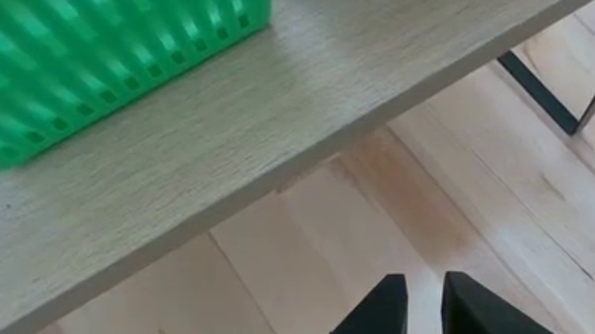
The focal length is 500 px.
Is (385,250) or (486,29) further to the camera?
(385,250)

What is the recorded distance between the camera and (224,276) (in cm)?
29.5

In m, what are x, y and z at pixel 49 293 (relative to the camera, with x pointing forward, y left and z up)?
(0.140, 0.064, -0.033)

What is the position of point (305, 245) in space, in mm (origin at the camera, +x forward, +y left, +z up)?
(295, -6, -46)

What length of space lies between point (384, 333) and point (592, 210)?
257mm

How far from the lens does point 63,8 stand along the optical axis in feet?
0.367

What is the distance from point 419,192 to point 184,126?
0.590 feet

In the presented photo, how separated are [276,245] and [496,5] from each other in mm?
187

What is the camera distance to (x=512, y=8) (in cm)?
15.6

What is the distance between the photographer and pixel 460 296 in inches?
3.40

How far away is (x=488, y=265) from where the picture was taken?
0.271 m

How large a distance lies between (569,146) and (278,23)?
0.717ft

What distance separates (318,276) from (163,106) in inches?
6.23

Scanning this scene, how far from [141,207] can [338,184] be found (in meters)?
0.177

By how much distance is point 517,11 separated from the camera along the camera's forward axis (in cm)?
15.5

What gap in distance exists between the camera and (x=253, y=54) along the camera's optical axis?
0.533ft

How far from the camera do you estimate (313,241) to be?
29.6cm

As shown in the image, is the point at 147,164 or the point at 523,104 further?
the point at 523,104

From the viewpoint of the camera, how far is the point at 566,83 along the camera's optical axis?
1.030ft

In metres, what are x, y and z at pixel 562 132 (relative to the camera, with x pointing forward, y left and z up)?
(0.299, -0.167, 0.023)
